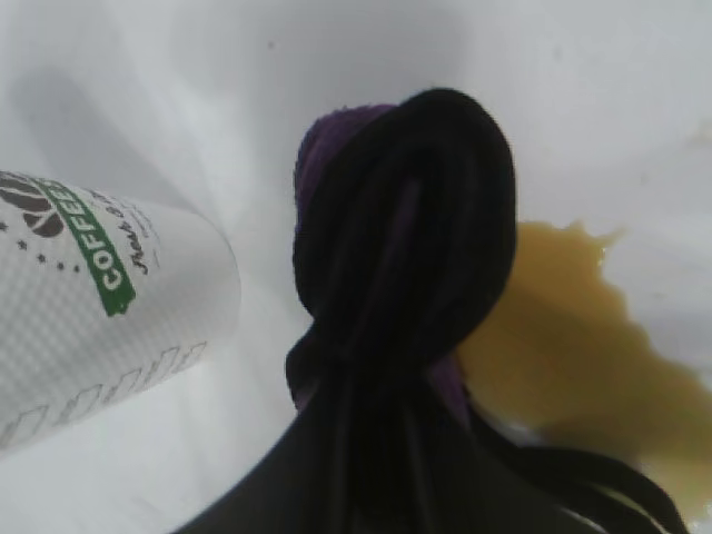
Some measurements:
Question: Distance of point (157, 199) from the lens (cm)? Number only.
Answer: 21.0

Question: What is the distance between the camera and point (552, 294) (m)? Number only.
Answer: 0.144

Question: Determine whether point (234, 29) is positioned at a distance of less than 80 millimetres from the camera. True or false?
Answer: False

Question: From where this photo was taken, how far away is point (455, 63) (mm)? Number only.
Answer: 157

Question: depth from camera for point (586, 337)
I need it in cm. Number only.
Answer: 14.1

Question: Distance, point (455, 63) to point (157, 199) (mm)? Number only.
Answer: 118

